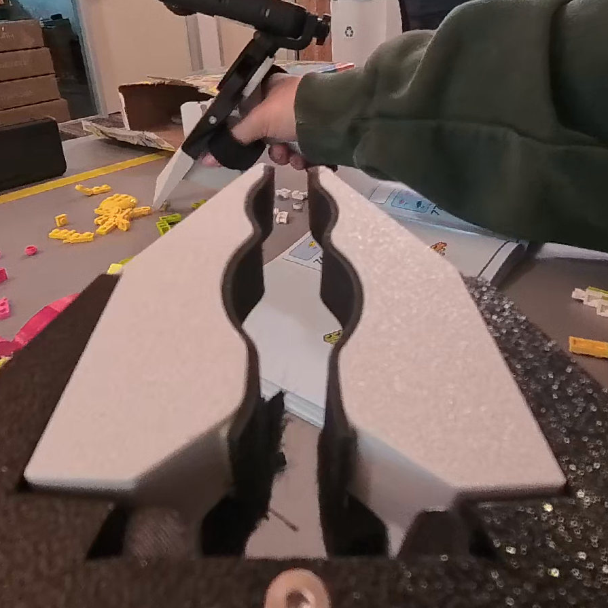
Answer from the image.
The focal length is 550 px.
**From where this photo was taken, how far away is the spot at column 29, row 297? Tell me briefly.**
Measured from the camera, the spot at column 29, row 297 is 33.3 cm away.

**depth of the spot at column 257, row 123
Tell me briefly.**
The spot at column 257, row 123 appears at a camera distance of 38.4 cm.

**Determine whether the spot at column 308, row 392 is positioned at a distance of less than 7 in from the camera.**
No.

